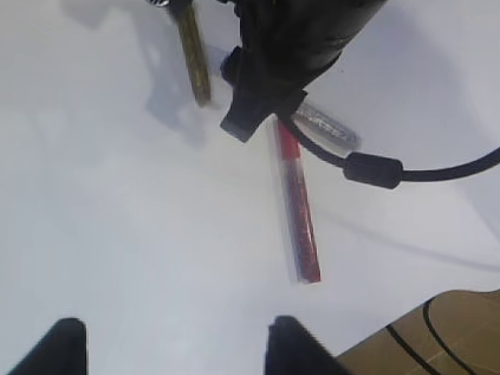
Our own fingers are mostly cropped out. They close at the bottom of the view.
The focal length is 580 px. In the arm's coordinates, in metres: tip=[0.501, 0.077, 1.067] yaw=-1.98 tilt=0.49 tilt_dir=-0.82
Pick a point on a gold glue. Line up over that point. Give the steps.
Gold glue: pixel (195, 52)
Where the gripper would land: (82, 279)
Offset right in the image ≈ 0.081 m
Offset up in the image ≈ 0.171 m
Image right, in the arm's axes = (cos(yaw), sin(yaw)) = (cos(-1.98), sin(-1.98)) = (-0.398, -0.917)
Image up, in the arm's axes = (-sin(yaw), cos(yaw)) = (0.917, -0.398)
Move = offset right × image right + offset up × image up = 0.081 × (-0.398, -0.917) + 0.171 × (0.917, -0.398) = (0.125, -0.142) m
New position = tip + move = (0.501, 0.077) + (0.125, -0.142) = (0.626, -0.065) m
Distance to move = √(0.125² + (-0.142)²) = 0.189 m
Lined up before the move (within 0.02 m)? 0.189 ≥ 0.02, so no
